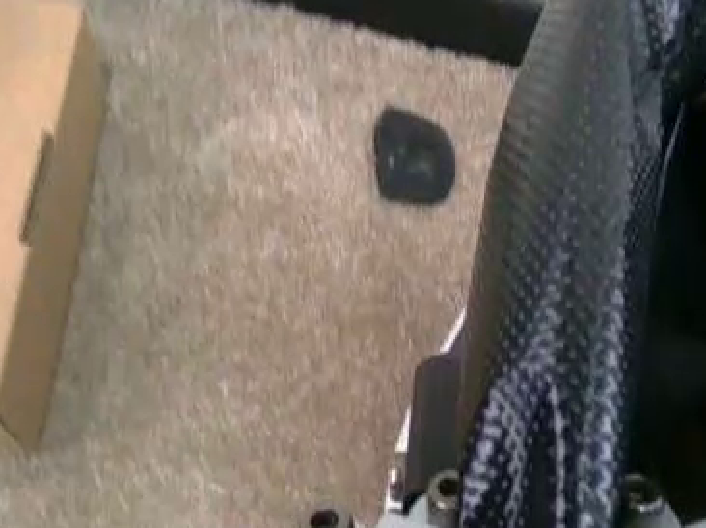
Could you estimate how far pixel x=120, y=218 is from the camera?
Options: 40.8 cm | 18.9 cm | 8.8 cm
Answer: 40.8 cm
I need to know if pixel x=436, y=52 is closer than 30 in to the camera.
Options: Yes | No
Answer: Yes
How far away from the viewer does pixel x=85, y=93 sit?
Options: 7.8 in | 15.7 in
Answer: 15.7 in
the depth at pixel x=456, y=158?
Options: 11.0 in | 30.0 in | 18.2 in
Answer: 18.2 in
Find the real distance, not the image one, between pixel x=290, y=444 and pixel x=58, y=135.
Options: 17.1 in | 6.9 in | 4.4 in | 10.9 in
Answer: 6.9 in
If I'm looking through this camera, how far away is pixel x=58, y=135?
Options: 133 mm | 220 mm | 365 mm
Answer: 365 mm
